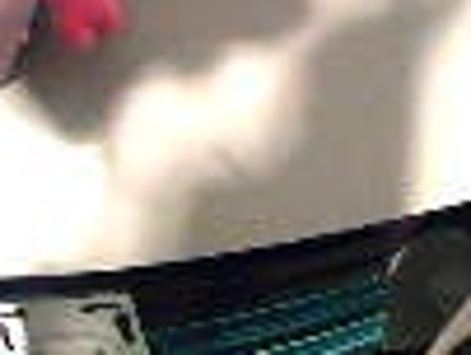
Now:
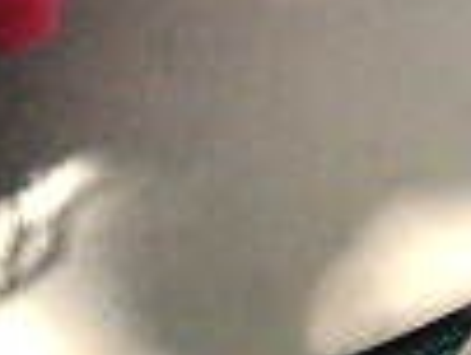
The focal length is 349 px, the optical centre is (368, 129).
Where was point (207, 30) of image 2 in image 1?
[173, 25]
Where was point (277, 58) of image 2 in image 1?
[208, 39]
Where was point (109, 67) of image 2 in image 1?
[125, 42]
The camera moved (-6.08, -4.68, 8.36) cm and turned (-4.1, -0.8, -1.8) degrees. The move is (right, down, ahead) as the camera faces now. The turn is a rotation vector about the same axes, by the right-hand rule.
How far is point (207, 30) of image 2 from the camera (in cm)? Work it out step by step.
Match in image 1: (173, 25)
Lens distortion: too large to triangulate
Depth ≈ 8.7 cm
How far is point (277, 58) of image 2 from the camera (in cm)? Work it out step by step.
Match in image 1: (208, 39)
Lens distortion: too large to triangulate
Depth ≈ 9.9 cm
